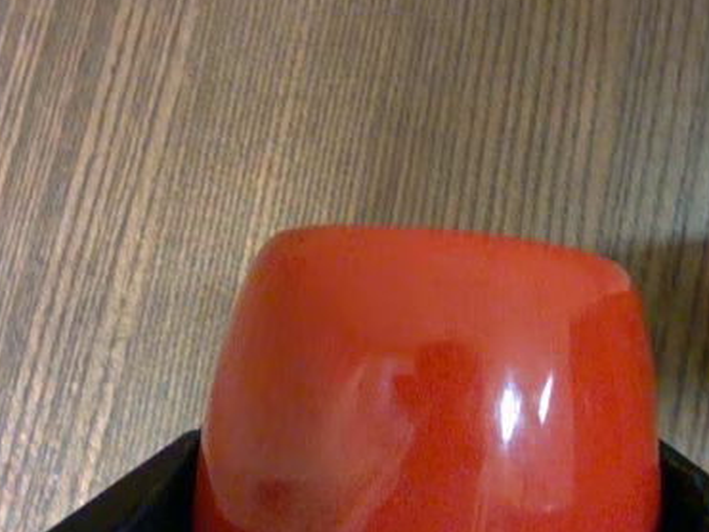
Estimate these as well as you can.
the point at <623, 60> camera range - 13.3 cm
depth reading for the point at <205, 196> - 15.1 cm
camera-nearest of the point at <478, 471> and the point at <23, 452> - the point at <478, 471>
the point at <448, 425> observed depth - 6.5 cm
